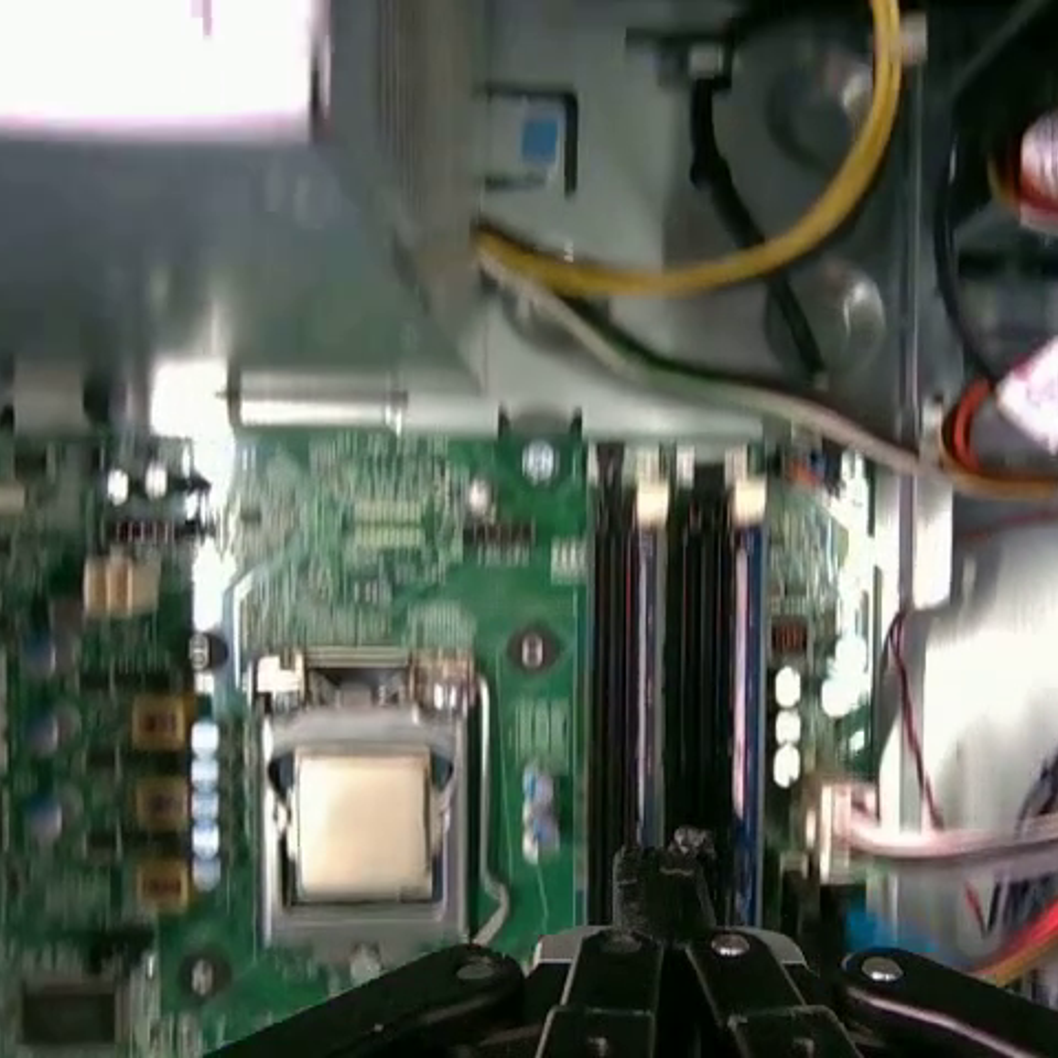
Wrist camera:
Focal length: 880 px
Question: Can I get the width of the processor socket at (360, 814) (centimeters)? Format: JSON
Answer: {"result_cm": 3.0}

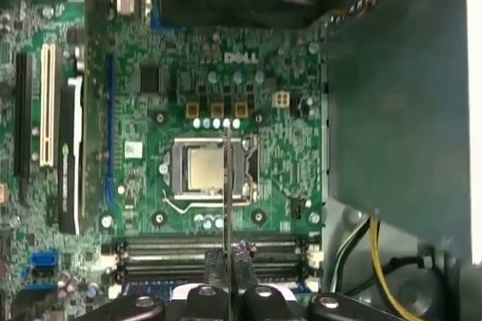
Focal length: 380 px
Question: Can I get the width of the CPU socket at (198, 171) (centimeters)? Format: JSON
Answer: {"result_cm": 6.7}

